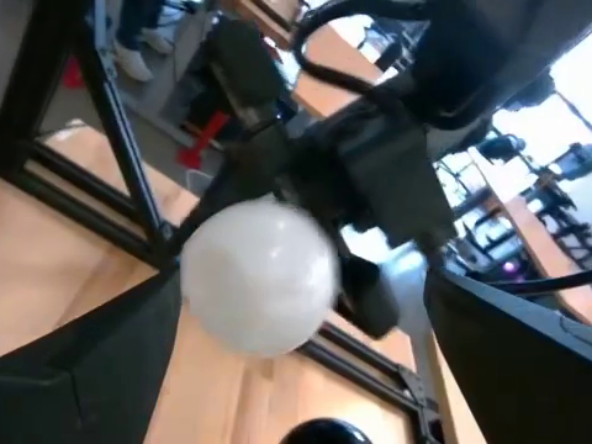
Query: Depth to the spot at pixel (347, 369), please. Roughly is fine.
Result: ~66 cm.
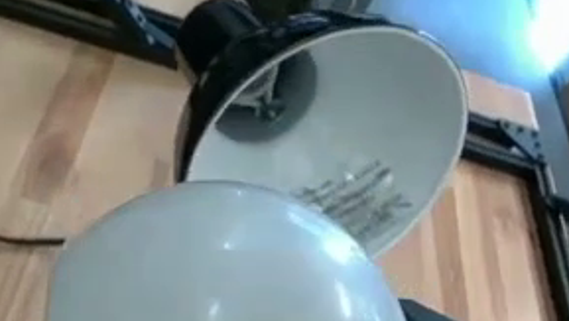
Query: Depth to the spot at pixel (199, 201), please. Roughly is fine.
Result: ~9 cm.
